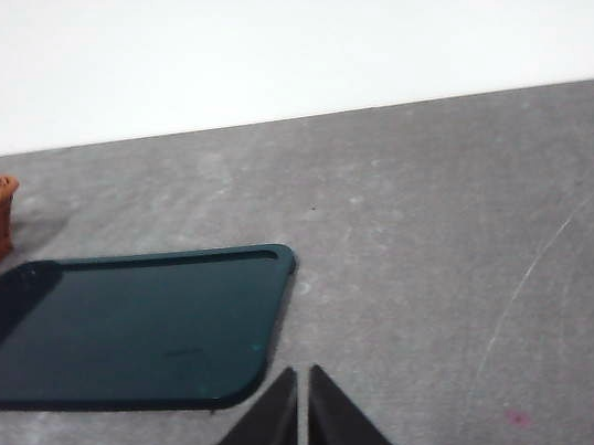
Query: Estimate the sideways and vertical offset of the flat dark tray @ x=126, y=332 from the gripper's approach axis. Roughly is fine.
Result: You'd move 12 cm to the left and 10 cm down.
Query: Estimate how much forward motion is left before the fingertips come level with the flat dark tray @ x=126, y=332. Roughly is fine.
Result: 20 cm from the fingertips.
